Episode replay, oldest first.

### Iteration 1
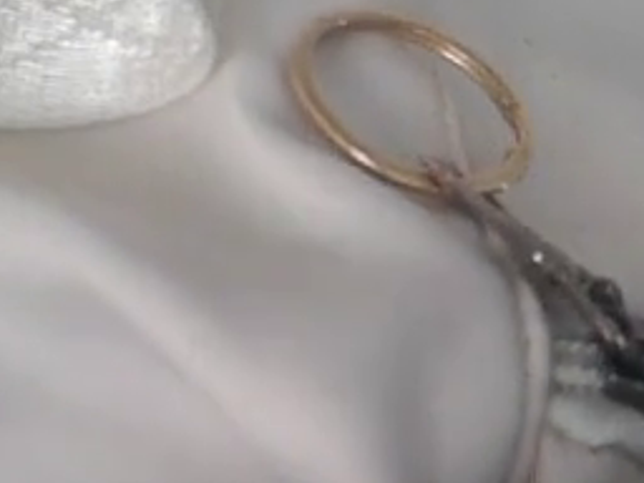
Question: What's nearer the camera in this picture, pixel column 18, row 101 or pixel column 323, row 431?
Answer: pixel column 323, row 431

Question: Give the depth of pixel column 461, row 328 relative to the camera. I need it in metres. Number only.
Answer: 0.118

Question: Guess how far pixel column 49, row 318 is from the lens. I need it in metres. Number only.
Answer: 0.123

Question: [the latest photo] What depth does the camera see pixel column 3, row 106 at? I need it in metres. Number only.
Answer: 0.133

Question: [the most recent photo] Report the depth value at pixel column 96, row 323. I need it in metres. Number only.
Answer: 0.122


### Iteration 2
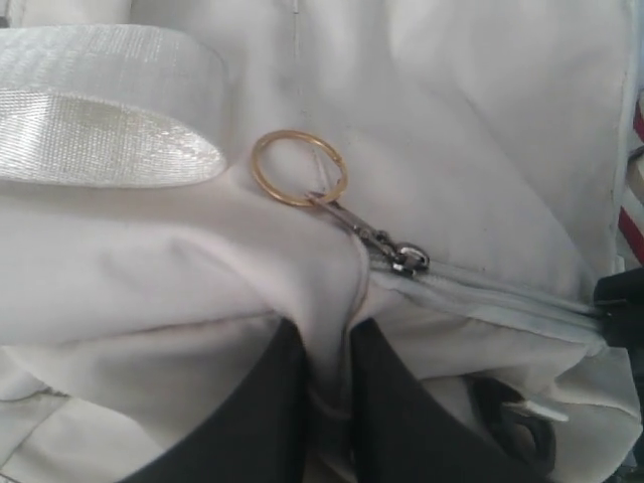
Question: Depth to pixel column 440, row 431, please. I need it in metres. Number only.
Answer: 0.071


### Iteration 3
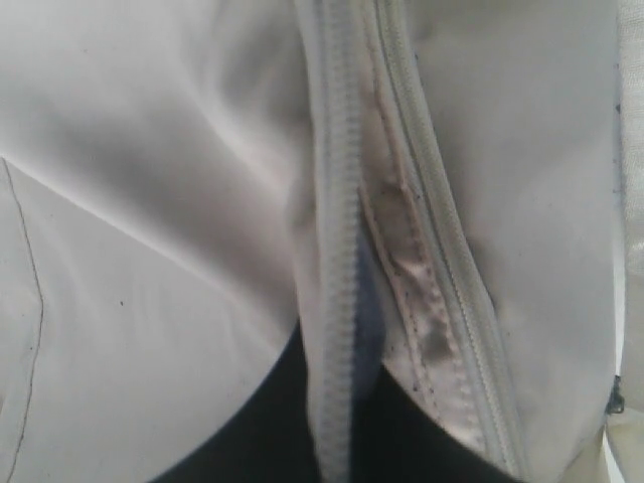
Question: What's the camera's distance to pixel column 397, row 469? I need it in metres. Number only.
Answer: 0.061

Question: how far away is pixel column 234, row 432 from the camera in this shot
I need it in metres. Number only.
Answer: 0.071

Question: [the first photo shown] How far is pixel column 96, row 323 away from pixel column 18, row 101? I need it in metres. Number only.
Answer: 0.027

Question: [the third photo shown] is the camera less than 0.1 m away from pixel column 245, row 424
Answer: Yes.

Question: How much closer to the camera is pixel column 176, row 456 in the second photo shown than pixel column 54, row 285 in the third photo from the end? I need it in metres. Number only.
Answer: 0.058

